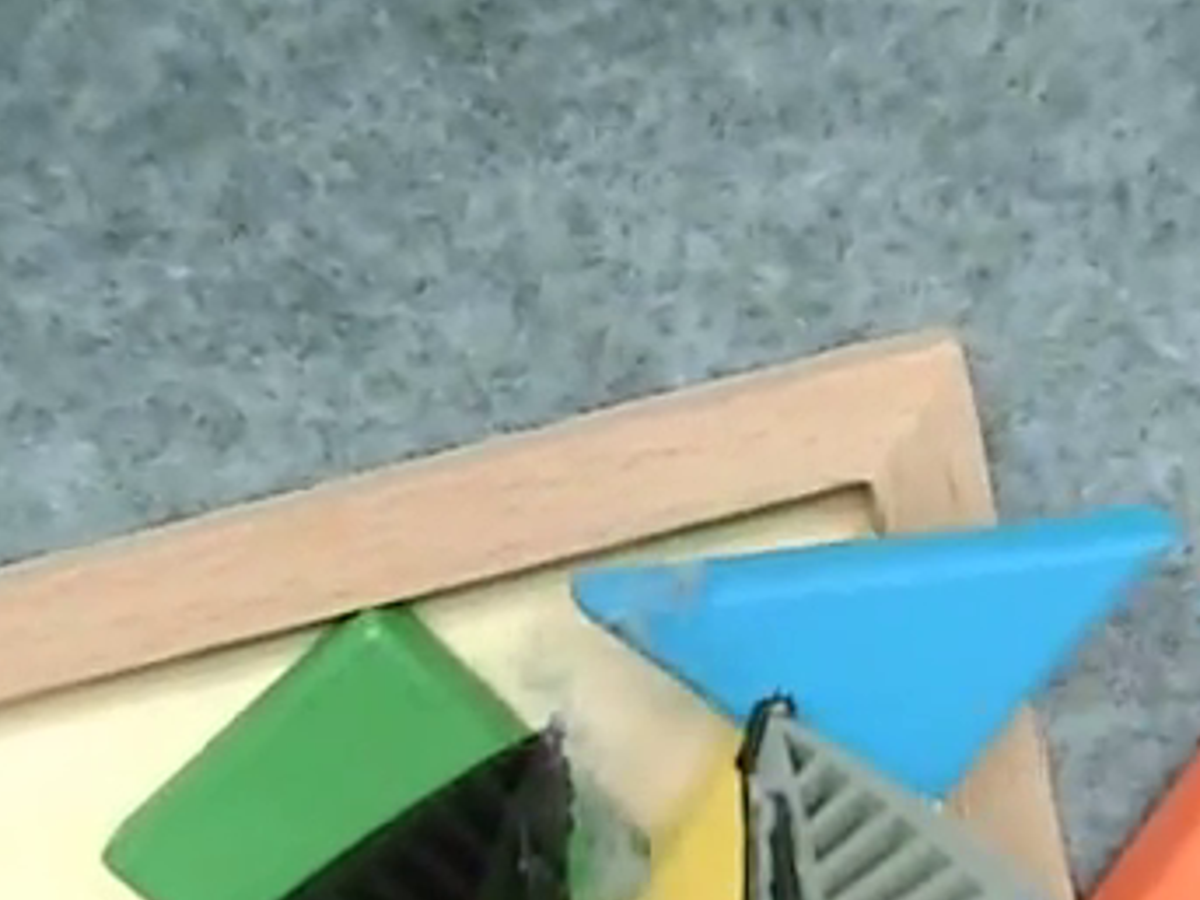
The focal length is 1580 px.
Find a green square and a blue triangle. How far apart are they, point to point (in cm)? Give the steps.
Green square: pixel (376, 719), depth ~ 13.8 cm
Blue triangle: pixel (904, 642), depth ~ 12.3 cm
Gap in the image plane ~ 4.4 cm
Depth gap = 13.8 - 12.3 = 1.5 cm
Distance = sqrt(gap in the image plane**2 + depth gap**2) = sqrt(4.4**2 + 1.5**2) = 4.6 cm
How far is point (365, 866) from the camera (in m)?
0.112
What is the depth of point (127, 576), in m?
0.134
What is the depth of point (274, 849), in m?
0.142
